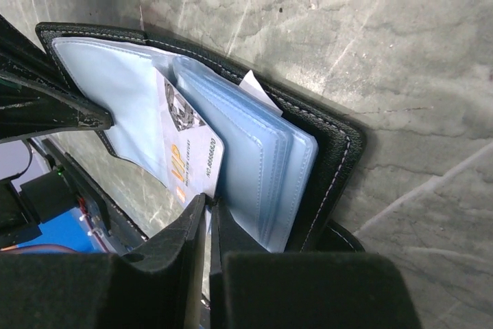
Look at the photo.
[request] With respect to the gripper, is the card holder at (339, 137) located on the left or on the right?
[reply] Right
